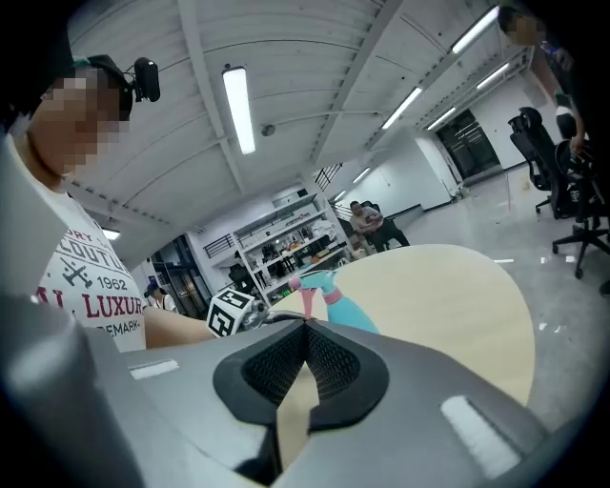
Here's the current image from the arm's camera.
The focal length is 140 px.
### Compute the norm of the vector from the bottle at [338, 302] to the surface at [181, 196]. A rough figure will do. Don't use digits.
three hundred twelve centimetres

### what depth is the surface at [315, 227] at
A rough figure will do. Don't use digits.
two hundred eighty-one centimetres

